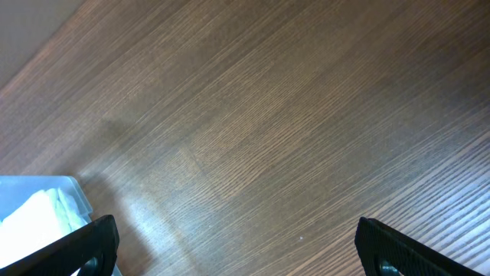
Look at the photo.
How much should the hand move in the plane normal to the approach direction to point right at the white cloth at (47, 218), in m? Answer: Shift 0.256m to the left and 0.159m down.
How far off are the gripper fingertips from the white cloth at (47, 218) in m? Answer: The white cloth sits 0.347m from the gripper's fingertips.
